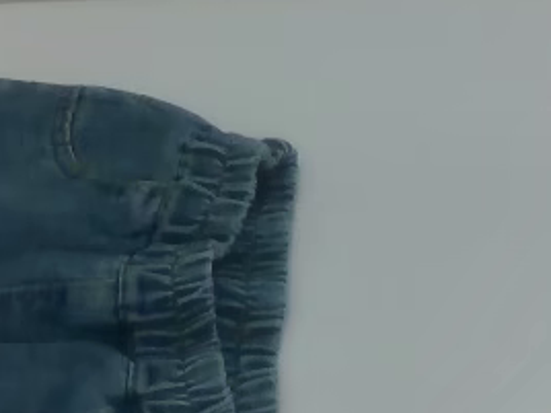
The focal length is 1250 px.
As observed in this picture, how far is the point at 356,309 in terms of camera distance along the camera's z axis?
55.9cm

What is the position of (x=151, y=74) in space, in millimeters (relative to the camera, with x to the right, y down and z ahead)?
(-67, -71, 689)

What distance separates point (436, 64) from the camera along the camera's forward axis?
0.676 metres

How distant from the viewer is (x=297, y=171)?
0.625m

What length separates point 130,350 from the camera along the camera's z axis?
0.544 m

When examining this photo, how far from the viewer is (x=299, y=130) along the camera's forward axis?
0.648 metres

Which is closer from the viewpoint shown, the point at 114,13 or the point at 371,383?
the point at 371,383

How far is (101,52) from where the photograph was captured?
2.313 ft

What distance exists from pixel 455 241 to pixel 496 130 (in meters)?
0.080

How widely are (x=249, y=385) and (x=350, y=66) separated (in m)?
0.220

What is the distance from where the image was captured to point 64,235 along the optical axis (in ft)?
1.969

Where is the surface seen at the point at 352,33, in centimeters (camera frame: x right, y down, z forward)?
(4.2, -9.4, 70.0)

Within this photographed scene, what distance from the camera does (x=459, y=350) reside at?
53.7 cm

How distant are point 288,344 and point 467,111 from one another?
0.174m

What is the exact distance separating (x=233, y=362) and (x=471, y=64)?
0.759ft

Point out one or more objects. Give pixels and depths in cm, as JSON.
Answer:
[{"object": "waistband", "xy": [210, 352], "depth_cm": 53.8}]
